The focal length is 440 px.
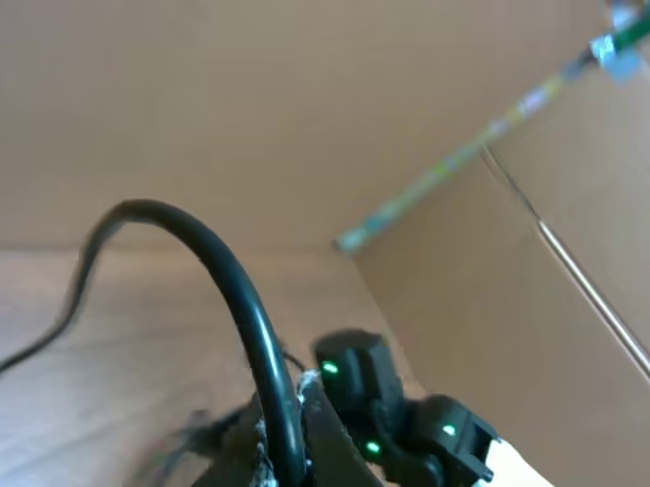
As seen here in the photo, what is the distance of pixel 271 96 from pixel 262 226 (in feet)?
1.17

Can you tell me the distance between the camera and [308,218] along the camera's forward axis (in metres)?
0.98

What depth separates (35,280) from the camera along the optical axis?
1.954 feet

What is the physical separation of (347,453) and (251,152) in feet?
2.16

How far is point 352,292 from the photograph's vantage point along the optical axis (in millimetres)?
1143

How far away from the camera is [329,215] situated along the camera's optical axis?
1.02 metres

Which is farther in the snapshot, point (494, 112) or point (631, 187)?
point (494, 112)

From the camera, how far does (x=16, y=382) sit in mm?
510

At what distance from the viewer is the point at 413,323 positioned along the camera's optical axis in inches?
44.67

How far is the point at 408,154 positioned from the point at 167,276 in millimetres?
548

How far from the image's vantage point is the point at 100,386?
0.58 meters

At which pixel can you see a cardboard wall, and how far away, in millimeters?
(562, 273), 932 millimeters

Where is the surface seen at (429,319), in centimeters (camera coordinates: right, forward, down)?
(25.8, 110.9, 19.0)

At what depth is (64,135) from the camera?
493 mm

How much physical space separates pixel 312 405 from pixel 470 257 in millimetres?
1031

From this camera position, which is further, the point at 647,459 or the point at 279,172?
the point at 647,459

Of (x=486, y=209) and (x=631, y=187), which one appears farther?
(x=486, y=209)

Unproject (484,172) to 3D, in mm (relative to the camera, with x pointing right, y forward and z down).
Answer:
(365, 1037, -164)
